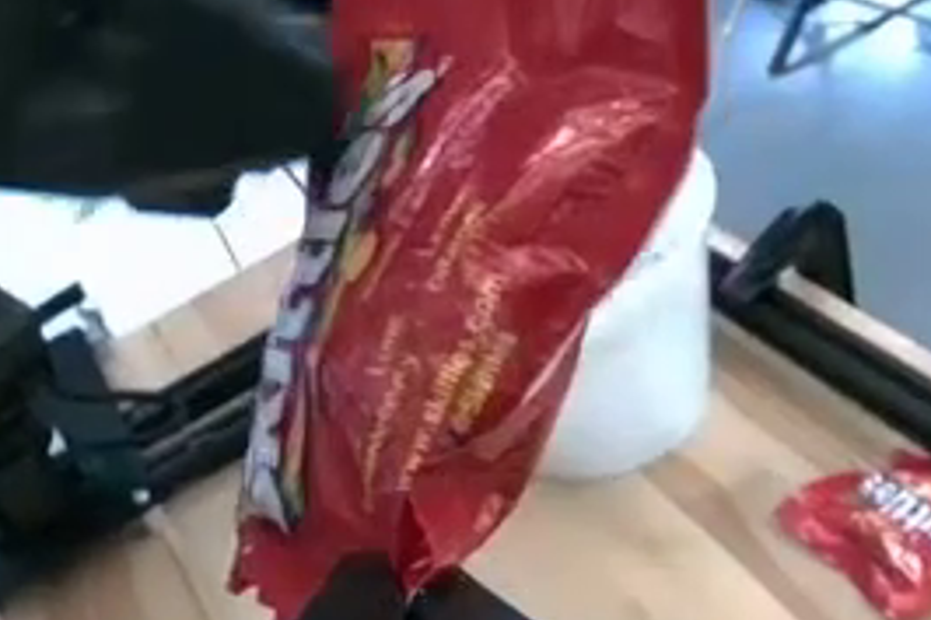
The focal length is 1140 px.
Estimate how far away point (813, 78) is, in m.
2.26
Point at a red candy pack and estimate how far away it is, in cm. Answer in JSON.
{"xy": [911, 527], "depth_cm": 44.1}
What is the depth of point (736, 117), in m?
2.27
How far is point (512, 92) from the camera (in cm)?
10.4
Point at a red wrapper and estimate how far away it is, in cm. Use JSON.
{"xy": [523, 54], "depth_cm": 10.4}
